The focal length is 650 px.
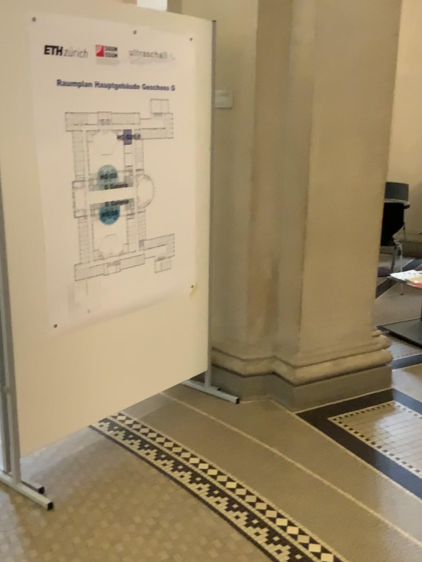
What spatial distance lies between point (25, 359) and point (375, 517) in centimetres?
151

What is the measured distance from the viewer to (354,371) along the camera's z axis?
11.7 feet

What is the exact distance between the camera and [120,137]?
109 inches

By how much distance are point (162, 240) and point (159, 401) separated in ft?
2.89

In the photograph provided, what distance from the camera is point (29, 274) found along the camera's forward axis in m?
2.54

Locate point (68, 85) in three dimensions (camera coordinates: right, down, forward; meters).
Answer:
(-0.55, -0.76, 2.53)

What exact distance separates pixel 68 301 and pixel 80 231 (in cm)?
30

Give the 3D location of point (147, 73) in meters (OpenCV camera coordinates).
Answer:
(-0.27, -0.90, 2.84)

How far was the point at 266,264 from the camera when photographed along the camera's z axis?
3437 mm

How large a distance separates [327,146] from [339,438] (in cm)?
145

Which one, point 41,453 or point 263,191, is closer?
point 41,453

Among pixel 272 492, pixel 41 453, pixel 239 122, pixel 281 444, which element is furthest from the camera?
pixel 239 122

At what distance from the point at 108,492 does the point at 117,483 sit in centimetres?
8

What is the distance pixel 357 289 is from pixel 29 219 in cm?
186

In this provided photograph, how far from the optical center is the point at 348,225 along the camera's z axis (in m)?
3.41

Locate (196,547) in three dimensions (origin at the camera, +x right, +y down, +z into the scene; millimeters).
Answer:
(-52, 963, 2325)

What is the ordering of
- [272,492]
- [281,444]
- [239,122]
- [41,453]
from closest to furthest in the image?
[272,492]
[41,453]
[281,444]
[239,122]

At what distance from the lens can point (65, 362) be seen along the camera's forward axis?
9.12ft

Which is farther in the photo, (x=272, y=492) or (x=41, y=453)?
(x=41, y=453)

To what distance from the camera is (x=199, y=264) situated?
3407 mm

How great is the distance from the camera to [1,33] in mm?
2277

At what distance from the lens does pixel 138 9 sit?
9.08 ft

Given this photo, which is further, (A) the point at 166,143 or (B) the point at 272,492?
(A) the point at 166,143
